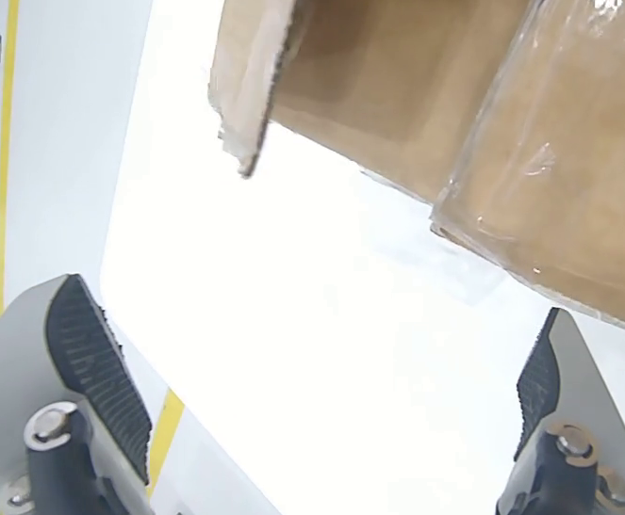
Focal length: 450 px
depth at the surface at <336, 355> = 40.2 cm
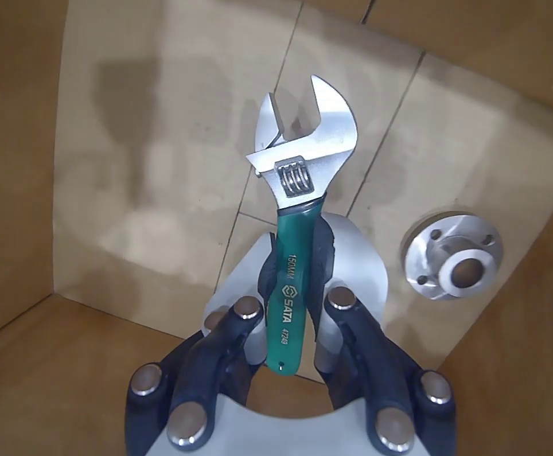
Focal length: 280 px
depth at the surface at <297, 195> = 11.5 cm
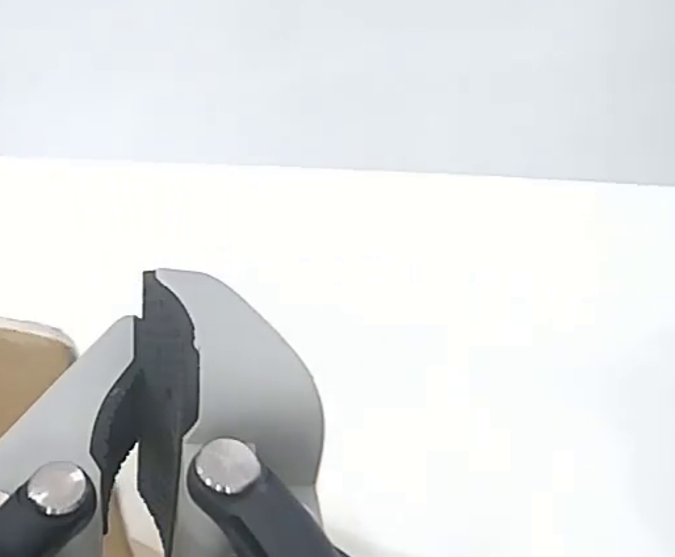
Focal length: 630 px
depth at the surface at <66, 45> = 170.8 cm
